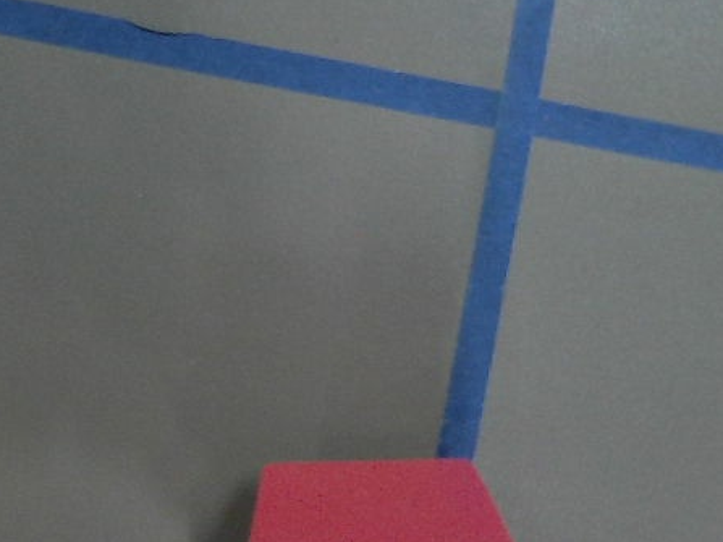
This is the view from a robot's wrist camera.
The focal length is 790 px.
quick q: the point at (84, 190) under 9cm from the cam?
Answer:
no
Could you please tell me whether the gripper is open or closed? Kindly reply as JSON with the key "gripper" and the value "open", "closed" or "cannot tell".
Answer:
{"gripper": "cannot tell"}
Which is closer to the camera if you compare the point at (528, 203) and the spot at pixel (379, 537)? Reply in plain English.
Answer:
The spot at pixel (379, 537), I think.
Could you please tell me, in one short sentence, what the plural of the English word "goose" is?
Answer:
The plural of "goose" is "geese".
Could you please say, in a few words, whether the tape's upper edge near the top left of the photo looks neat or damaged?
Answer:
Slightly damaged
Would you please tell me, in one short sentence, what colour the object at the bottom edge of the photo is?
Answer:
The object at the bottom edge is red.
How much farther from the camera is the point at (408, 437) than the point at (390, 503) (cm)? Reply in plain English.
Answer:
Something like 3.6cm.
